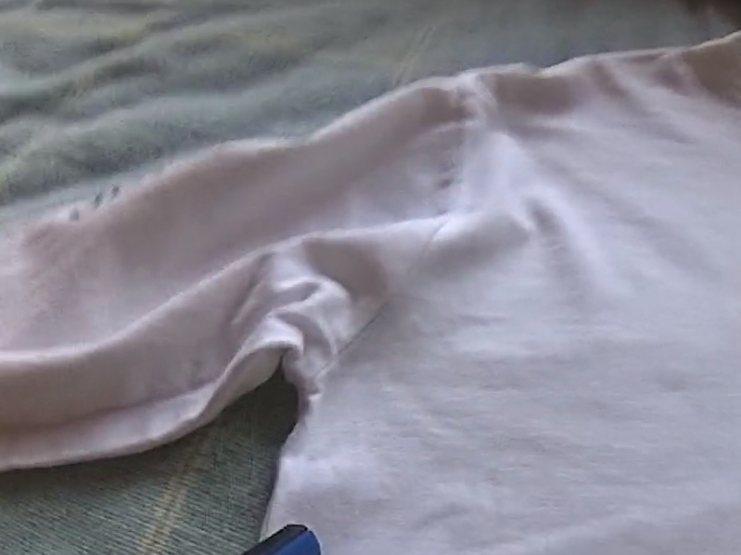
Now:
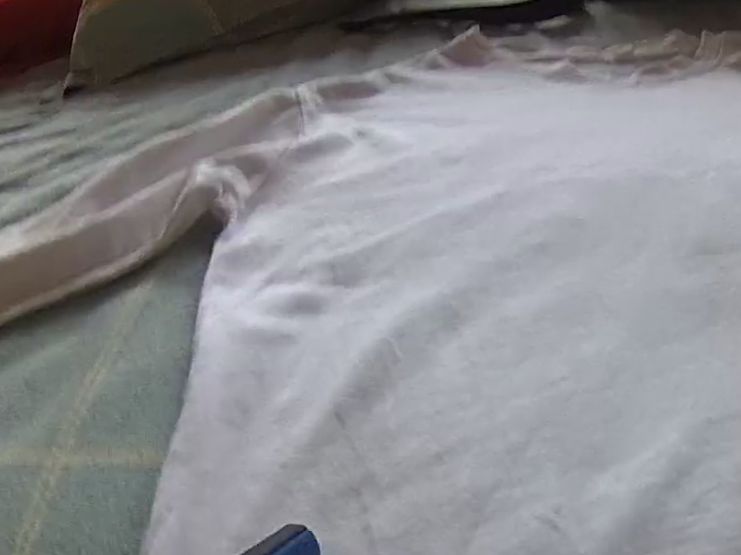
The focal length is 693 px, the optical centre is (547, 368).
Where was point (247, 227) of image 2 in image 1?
[336, 428]
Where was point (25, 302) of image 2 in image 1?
[10, 443]
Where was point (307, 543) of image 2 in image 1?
on the gripper
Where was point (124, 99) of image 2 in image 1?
out of view
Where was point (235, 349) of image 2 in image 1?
out of view
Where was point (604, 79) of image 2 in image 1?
out of view
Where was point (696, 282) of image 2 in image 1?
out of view
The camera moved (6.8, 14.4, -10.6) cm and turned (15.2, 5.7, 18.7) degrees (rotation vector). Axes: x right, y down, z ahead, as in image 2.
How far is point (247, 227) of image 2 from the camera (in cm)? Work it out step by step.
Same point in image 1: (336, 428)
Lens distortion: too large to triangulate
Estimated depth ≈ 27.1 cm
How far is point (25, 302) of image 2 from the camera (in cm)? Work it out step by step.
Same point in image 1: (10, 443)
Lens distortion: too large to triangulate
Estimated depth ≈ 23.4 cm
